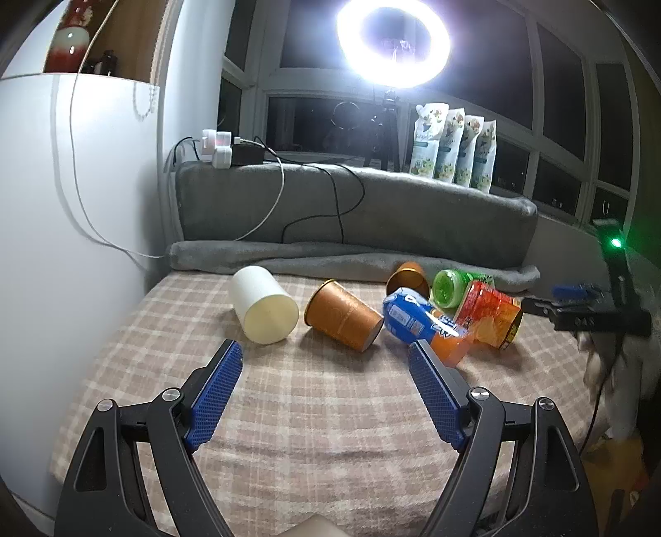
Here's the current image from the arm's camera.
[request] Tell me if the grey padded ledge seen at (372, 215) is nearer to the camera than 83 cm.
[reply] yep
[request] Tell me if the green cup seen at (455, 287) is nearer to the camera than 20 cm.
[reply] nope
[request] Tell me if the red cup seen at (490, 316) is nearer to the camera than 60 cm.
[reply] yep
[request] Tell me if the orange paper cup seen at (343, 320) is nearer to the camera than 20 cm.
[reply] nope
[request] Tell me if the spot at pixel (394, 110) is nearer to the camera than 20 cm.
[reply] nope
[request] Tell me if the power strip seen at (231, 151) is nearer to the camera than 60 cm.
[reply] yep
